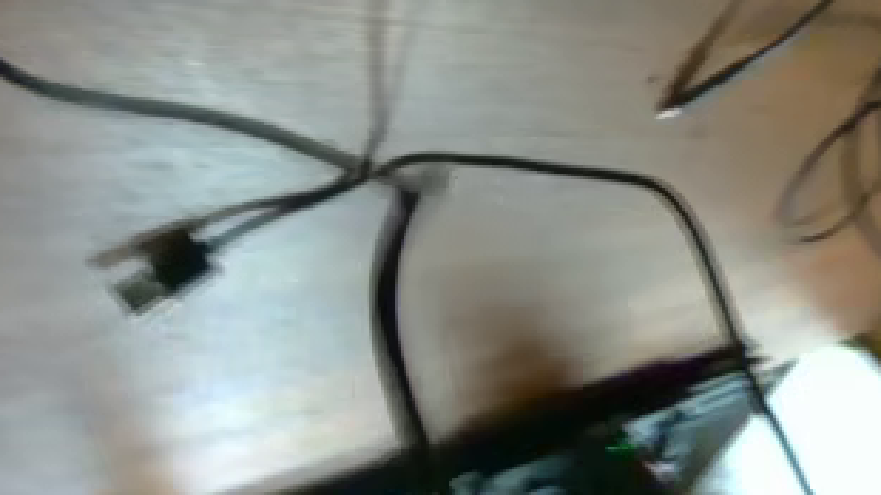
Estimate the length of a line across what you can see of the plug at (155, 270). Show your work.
Real span ≈ 3.0 cm
Edge pixels: (115, 291), (206, 245)
Span in pixels = √((206 − 115)² + (291 − 245)²) = 102 px
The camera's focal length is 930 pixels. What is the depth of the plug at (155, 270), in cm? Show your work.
Depth = focal length × real span ÷ span in pixels = 930 × 3.0 ÷ 102 = 27.4 cm
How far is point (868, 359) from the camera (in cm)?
103.0
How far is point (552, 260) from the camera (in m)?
0.431
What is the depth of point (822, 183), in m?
0.577
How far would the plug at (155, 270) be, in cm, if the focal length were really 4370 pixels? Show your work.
Depth = focal length × real span ÷ span in pixels = 4370 × 3.0 ÷ 102 = 128.5 cm
